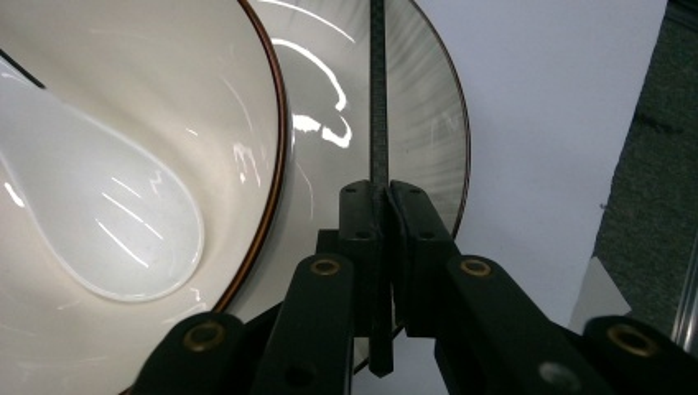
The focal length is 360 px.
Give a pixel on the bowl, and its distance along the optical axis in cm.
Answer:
(150,107), 12.3 cm

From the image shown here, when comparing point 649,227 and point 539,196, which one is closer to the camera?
point 539,196

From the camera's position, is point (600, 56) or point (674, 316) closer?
point (600, 56)

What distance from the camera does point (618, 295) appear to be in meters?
0.782

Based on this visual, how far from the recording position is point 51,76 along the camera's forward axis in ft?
0.347

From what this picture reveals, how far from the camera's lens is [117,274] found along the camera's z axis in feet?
0.364

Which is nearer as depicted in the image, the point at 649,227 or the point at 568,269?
the point at 568,269

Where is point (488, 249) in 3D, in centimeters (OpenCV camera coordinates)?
(5.6, 2.1, 14.2)

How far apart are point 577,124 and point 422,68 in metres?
0.078

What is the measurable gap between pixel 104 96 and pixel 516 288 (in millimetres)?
131

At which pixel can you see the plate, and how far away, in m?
[428,124], 0.134 m

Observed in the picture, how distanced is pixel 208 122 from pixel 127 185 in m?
0.032

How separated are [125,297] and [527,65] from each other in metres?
0.183

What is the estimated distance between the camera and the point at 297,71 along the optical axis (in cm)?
14.8

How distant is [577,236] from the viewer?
0.476 ft

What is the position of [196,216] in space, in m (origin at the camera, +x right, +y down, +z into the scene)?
(-0.049, 0.006, 0.116)

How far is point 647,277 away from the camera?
2.598ft

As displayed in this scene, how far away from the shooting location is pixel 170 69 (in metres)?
0.116

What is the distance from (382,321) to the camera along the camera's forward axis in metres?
0.090

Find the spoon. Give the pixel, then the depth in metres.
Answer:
[101,223], 0.110 metres
